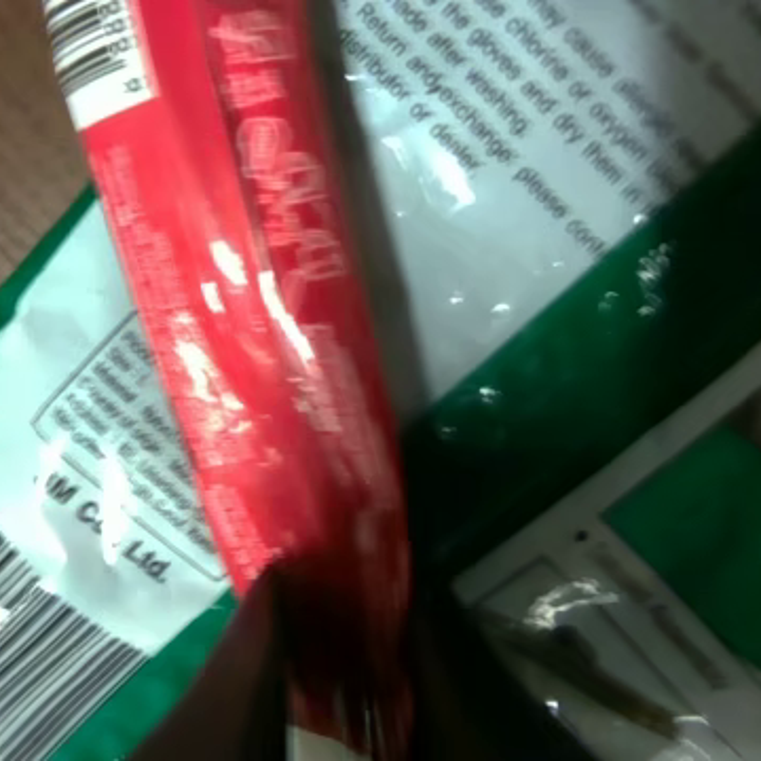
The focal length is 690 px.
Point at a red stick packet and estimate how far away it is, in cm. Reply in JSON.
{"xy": [206, 138], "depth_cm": 7.2}
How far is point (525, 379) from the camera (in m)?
0.086
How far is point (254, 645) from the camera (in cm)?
7.2
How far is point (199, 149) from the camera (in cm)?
7.3
